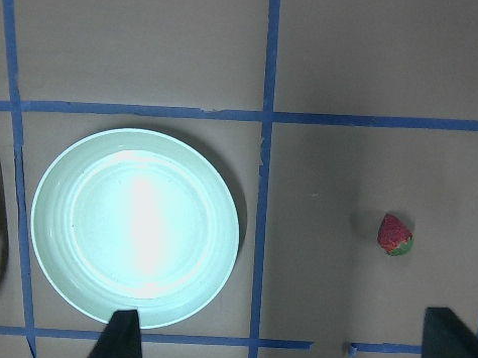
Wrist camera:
1. Tell me the gap between the fingertips and the strawberry at (x=394, y=236). In millimetres, please. Use a full sentence.
From the end effector fingertips to the strawberry at (x=394, y=236) it is 313 mm.
2. if the hand moves 200 mm straight ahead, does it still fall short of the plate at (x=134, y=224)
True or false?
true
3. In the photo, does the plate at (x=134, y=224) appear to the left of the hand? True or false?
true
